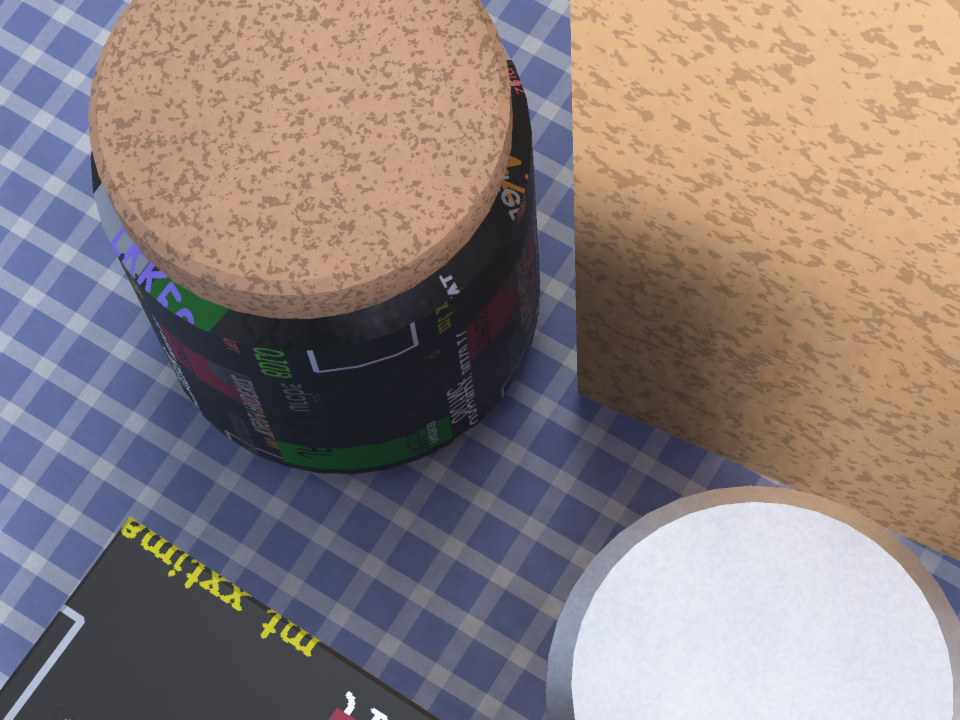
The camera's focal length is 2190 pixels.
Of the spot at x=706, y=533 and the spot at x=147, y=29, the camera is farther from the spot at x=147, y=29.
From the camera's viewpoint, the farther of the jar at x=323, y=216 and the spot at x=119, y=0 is the spot at x=119, y=0.
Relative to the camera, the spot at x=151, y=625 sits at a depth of 12.0 in.
